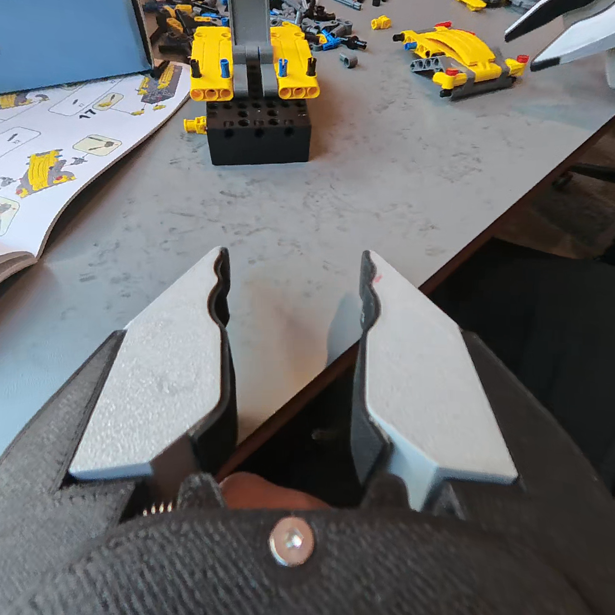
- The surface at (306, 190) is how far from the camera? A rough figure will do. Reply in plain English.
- The estimated depth of the surface at (306, 190) from the camera is 20 centimeters.
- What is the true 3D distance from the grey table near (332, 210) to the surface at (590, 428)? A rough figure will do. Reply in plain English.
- Measured in 3D, the distance from the grey table near (332, 210) to the surface at (590, 428) is 21 centimeters.
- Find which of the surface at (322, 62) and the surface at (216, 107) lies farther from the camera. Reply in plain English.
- In terms of distance to the camera, between the surface at (322, 62) and the surface at (216, 107) the larger belongs to the surface at (322, 62).
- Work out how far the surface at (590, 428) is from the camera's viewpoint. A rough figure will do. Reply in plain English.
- The surface at (590, 428) appears at a camera distance of 24 centimeters.
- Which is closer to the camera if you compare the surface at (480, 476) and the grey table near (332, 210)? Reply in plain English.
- Between the surface at (480, 476) and the grey table near (332, 210), the one that comes first in depth is the surface at (480, 476).
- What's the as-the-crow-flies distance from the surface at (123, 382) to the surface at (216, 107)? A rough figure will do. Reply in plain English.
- The surface at (216, 107) lies at a distance from the surface at (123, 382) of about 18 centimeters.
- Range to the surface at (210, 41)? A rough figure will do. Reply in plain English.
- The distance from the camera to the surface at (210, 41) comes out to 22 centimeters.
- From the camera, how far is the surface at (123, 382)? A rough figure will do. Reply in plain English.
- The surface at (123, 382) appears at a camera distance of 8 centimeters.
